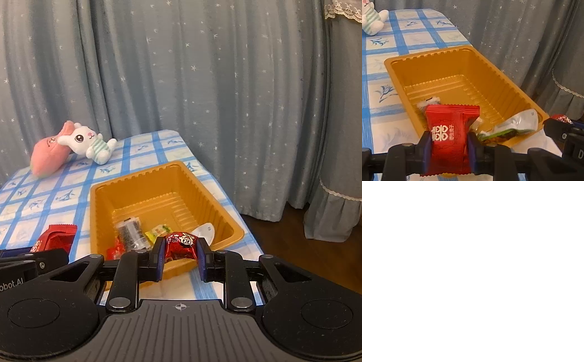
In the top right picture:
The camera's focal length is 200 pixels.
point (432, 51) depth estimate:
16.8 in
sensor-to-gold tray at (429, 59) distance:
16.5 in
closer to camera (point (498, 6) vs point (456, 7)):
point (456, 7)
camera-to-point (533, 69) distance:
58.0 in
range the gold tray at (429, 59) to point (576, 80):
42.8 in
